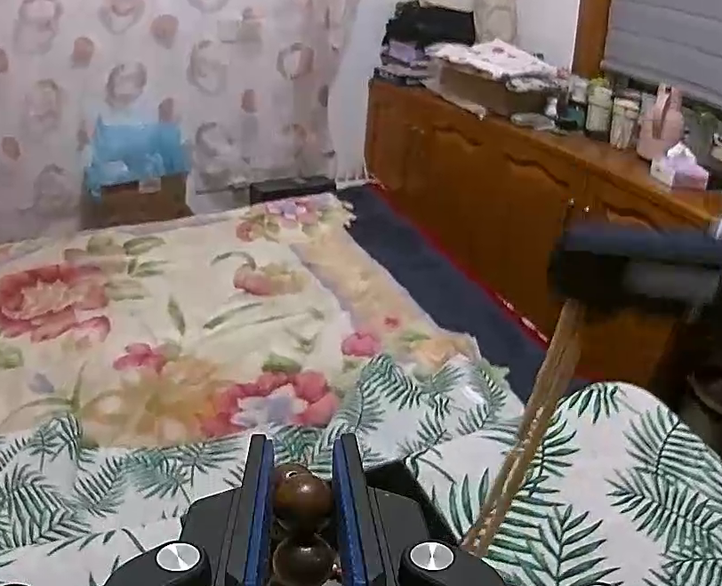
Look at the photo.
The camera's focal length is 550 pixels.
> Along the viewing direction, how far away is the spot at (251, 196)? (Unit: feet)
7.1 feet
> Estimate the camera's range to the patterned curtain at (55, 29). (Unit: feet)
4.9 feet
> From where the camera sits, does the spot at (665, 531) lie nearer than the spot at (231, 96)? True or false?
true
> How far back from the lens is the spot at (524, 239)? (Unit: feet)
5.5 feet
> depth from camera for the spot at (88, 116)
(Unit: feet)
5.6 feet
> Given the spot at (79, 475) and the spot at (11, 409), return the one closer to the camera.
the spot at (79, 475)
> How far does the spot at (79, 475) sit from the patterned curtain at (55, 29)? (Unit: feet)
5.3 feet
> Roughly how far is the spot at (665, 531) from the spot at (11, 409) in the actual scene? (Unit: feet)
2.8 feet
